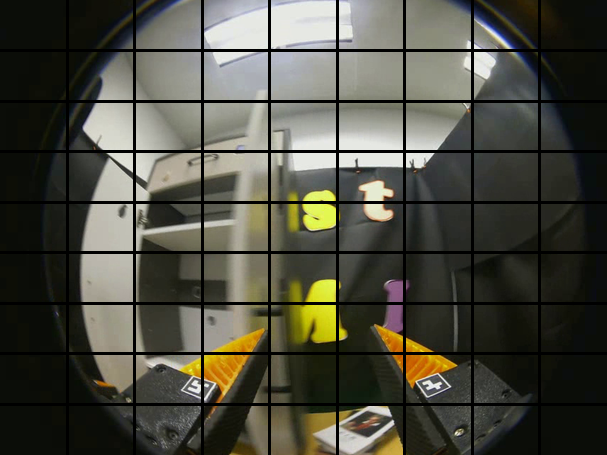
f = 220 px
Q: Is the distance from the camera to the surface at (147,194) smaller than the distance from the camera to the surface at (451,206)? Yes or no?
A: yes
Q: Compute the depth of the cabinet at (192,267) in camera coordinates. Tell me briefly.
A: 748mm, roughly.
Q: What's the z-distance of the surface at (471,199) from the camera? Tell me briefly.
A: Roughly 689mm from the viewpoint.
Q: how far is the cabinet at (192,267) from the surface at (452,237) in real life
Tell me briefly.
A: 1169mm
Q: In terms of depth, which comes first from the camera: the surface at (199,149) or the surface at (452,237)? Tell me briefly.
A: The surface at (199,149) sits closer.
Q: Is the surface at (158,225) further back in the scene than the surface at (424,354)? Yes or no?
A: yes
